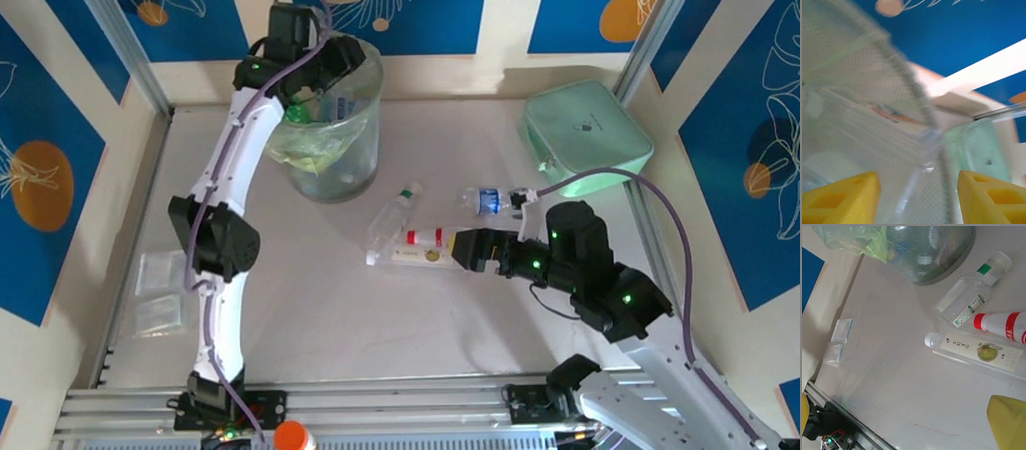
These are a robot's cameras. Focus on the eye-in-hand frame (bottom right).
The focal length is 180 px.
* **the green-tagged bottle located at (970, 296)_width:** 6.5 cm.
* **camera-to-red-capped bottle located at (1015, 326) distance:** 27.0 cm.
* **camera proximity the cream-labelled bottle located at (981, 354) vs the green-tagged bottle located at (970, 296):** The cream-labelled bottle.
